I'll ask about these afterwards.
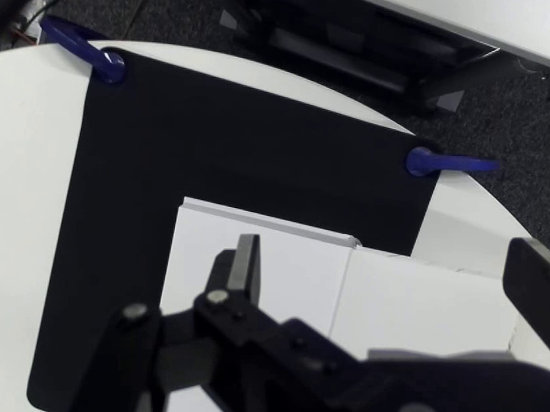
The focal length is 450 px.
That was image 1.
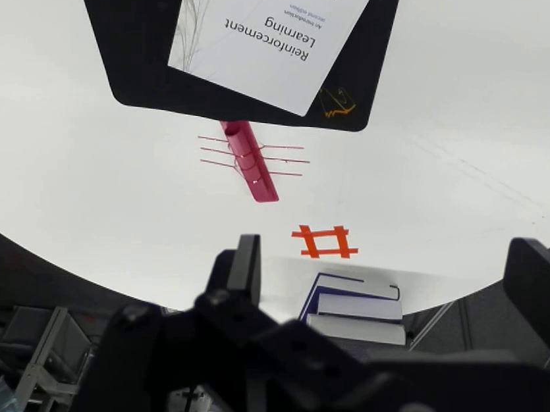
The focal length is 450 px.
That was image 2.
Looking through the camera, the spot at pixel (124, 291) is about 123.0 cm away.
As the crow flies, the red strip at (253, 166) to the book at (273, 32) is 25.7 cm.
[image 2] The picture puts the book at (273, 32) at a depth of 51.4 cm.
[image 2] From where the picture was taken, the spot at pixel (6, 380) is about 384.0 cm away.
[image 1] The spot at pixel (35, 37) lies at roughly 118.5 cm from the camera.
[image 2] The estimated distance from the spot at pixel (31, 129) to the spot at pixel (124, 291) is 58.6 cm.
